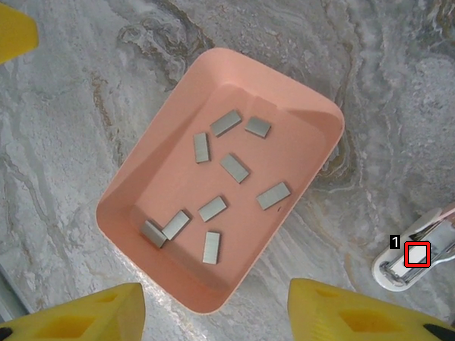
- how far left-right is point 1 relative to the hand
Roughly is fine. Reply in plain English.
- In the left-right direction, point 1 is displaced from the claw by 14 cm right.
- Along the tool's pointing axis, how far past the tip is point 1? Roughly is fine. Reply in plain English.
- Counting only the direction the gripper points, point 1 is ahead of the jaw tips by 9 cm.
